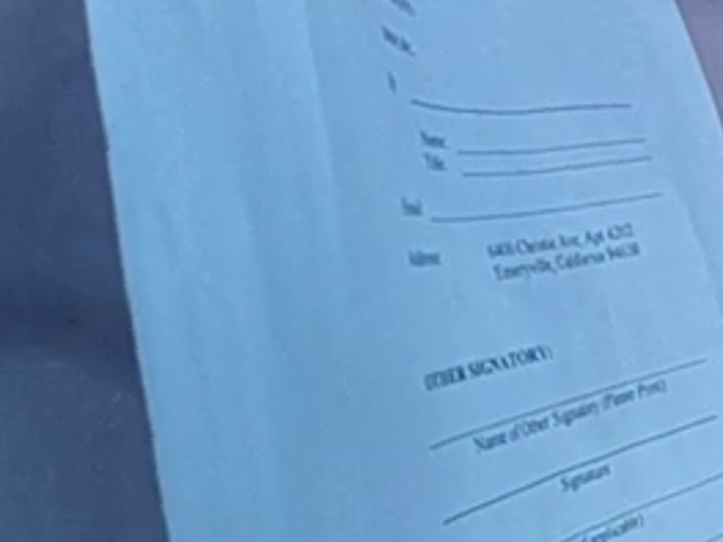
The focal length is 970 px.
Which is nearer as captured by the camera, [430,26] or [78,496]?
[78,496]

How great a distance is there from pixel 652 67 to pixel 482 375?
0.10 meters

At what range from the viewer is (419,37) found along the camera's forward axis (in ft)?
0.71

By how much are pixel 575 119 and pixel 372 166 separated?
53 mm

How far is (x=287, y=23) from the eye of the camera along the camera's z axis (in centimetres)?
21.1

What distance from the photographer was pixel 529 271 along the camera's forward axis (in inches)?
8.22

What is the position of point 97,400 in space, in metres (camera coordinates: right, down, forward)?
(-0.051, 0.025, 0.184)

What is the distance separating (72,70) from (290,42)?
0.154ft

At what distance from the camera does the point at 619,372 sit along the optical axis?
20.9cm

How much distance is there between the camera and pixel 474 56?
0.22 m

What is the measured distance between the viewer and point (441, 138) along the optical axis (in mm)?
211

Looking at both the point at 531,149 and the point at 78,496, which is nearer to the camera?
the point at 78,496

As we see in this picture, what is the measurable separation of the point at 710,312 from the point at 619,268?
27 millimetres

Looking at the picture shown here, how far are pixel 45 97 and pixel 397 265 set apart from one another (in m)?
0.08

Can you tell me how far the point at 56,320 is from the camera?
0.18 metres

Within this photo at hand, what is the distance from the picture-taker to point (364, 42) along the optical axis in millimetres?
213

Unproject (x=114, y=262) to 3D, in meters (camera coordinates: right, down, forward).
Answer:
(-0.049, -0.002, 0.191)

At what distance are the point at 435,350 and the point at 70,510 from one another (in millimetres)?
80

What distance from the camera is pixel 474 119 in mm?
215

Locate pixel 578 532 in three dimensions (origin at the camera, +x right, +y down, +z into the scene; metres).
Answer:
(0.046, 0.054, 0.196)
